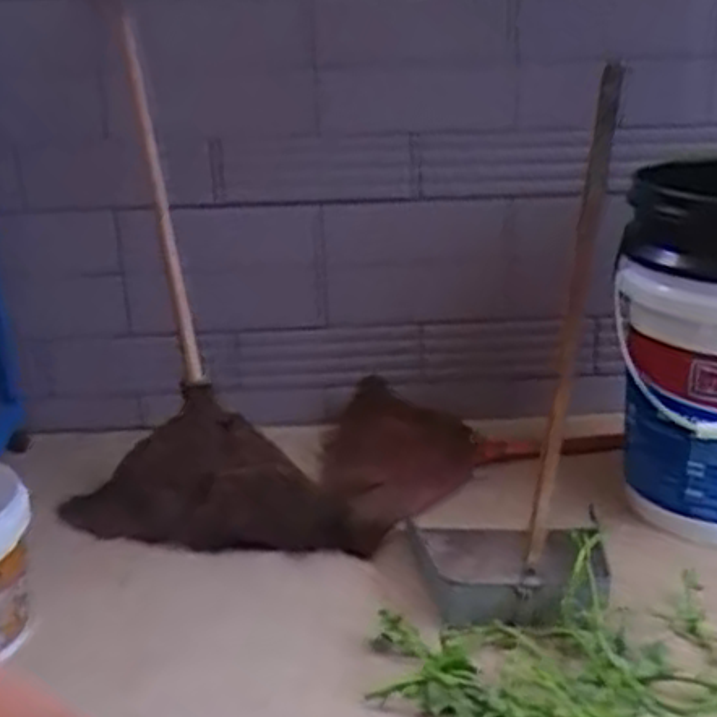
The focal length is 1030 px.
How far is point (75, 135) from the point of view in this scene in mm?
1482

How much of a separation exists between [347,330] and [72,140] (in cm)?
48.1

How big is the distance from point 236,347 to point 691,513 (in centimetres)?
73.8

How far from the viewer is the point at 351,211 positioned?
4.959 feet

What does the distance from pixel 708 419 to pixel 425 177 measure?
1.730ft

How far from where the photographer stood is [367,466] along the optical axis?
4.810 feet

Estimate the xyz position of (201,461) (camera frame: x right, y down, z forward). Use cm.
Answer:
(-20.8, 13.7, 139.1)

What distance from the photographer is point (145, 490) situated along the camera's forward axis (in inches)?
55.18

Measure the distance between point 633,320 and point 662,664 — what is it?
1.427 feet

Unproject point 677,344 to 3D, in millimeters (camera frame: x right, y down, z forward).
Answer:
(391, -17, 1251)

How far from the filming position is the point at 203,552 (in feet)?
4.379

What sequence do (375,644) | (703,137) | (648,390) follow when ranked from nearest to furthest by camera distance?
(375,644) → (648,390) → (703,137)

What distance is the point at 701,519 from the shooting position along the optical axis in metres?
1.268

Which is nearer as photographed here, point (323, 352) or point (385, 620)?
point (385, 620)

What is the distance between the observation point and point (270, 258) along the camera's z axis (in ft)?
5.086

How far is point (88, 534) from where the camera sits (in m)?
1.378

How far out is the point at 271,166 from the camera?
1457 mm

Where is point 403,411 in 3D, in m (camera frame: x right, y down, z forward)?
(0.069, 0.081, 1.578)

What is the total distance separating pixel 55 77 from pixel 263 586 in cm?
76.3

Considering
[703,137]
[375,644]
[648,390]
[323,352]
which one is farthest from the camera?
[323,352]

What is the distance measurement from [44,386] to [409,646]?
76.3 cm

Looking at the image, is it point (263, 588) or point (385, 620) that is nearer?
point (385, 620)

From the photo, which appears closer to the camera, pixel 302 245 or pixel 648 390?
pixel 648 390
